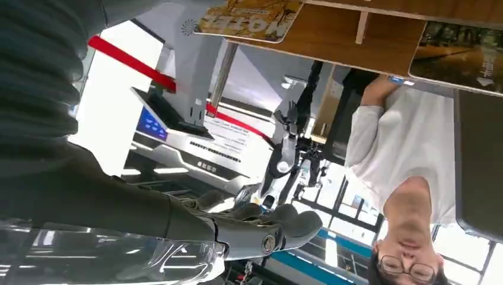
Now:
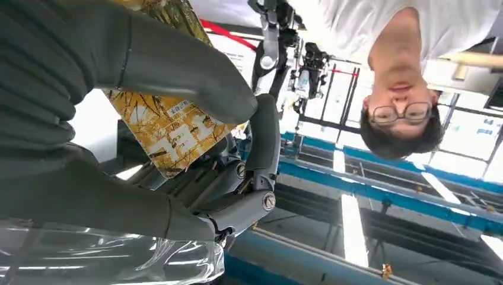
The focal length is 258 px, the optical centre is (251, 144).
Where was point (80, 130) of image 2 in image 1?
hidden
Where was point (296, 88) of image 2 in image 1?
[297, 174]
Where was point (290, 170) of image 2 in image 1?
[278, 256]
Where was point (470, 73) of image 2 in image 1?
hidden
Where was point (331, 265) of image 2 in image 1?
out of view
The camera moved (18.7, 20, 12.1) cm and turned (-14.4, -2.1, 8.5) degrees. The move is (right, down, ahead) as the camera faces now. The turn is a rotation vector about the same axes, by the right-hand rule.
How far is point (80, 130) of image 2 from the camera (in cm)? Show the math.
Match in image 1: hidden, so can't triangulate
Depth ≈ 302.8 cm
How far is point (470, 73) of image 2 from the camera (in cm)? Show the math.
Match in image 1: hidden, so can't triangulate
Depth ≈ 234.9 cm
